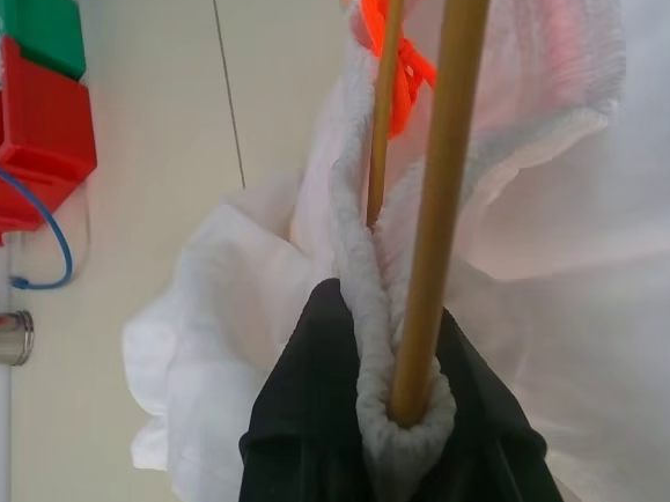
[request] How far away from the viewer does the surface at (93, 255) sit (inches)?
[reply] roughly 16.7 in
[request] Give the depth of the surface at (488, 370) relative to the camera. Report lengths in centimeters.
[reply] roughly 6.3 cm
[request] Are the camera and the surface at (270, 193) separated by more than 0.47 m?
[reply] no
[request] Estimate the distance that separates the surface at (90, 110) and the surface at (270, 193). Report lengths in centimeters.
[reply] roughly 33.6 cm
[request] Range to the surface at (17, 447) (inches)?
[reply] roughly 18.7 in
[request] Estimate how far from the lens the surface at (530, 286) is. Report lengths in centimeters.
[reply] roughly 17.4 cm
